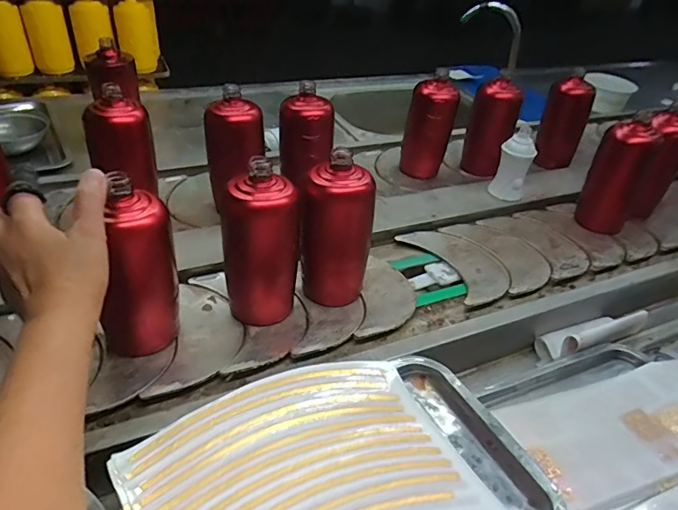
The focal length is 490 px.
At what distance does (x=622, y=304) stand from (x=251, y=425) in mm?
545

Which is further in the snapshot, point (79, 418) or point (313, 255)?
point (313, 255)

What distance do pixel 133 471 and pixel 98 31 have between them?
125.9 cm

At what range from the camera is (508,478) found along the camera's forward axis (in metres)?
0.400

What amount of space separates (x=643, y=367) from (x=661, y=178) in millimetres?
478

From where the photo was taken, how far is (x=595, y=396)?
536 millimetres

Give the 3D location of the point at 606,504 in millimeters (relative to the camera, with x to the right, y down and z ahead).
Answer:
(239, 223, 438)

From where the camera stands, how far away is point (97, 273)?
360 mm

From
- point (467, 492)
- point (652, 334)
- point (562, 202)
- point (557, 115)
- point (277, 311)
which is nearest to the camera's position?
point (467, 492)

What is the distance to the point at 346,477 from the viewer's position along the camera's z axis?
39.6 cm

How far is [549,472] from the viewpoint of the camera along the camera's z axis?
457 mm

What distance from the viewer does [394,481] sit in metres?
0.393

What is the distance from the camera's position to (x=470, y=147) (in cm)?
105.1

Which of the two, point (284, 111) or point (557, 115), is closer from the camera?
point (284, 111)

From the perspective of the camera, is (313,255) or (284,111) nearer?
(313,255)

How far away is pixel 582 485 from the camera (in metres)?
0.452

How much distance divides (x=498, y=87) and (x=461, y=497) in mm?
716

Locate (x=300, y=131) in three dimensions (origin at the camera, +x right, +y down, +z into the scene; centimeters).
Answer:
(-5.7, -18.5, 73.5)

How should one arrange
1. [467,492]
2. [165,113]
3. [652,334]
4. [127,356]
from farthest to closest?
[165,113]
[652,334]
[127,356]
[467,492]

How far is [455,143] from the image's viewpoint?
1.028 meters

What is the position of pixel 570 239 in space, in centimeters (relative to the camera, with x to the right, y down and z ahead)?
(35.8, -2.4, 75.8)

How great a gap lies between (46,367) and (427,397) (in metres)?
0.319

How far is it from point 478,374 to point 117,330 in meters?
0.415
